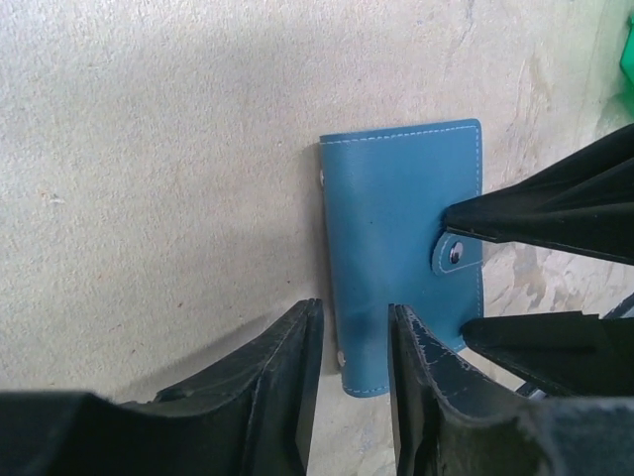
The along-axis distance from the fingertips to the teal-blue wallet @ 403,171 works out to 4.6 cm.
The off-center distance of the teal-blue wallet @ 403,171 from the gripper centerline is 1.8 cm to the right.
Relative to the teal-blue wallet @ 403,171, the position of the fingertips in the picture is lower.
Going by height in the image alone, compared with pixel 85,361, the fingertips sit higher.
